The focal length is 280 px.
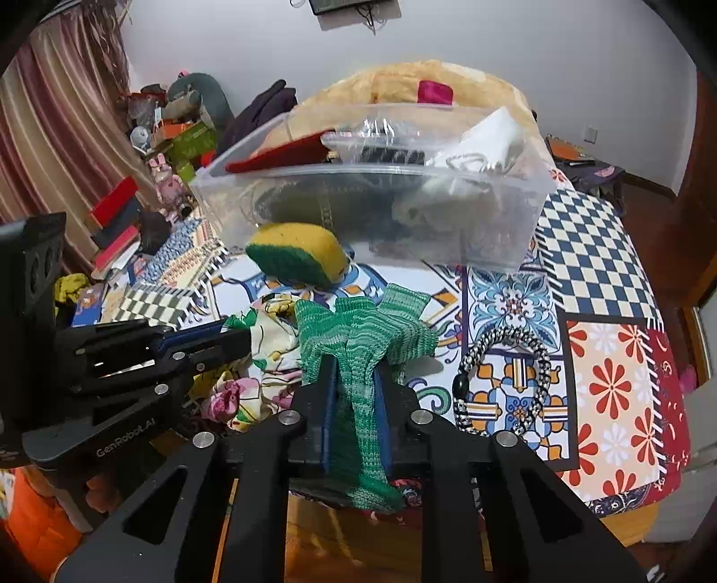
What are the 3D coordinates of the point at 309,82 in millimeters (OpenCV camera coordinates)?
(-228, -1199, 1195)

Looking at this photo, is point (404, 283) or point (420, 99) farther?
point (420, 99)

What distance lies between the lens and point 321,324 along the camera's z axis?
0.14 m

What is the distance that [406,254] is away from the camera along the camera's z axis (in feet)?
0.62

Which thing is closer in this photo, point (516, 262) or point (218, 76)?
point (516, 262)

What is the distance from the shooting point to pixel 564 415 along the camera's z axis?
0.11 meters

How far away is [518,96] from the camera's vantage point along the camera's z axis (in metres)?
0.48

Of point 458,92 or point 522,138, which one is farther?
point 458,92

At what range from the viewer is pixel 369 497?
83mm

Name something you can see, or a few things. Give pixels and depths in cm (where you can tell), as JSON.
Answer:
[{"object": "patterned bed cover", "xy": [596, 268]}, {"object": "braided black-and-white band", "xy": [501, 376]}, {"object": "green knitted glove", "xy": [358, 332], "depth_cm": 12.4}]

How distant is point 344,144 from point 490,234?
10.1 cm

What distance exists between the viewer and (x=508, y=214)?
0.434 feet

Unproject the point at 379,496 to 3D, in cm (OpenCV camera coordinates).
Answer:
(1.1, 7.4, 8.3)

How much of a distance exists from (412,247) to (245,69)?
1762 millimetres

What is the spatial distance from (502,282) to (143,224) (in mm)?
898

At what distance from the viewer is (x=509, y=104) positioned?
0.47 meters

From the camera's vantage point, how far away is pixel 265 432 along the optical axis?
0.07 m

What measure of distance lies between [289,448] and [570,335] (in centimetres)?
17.0
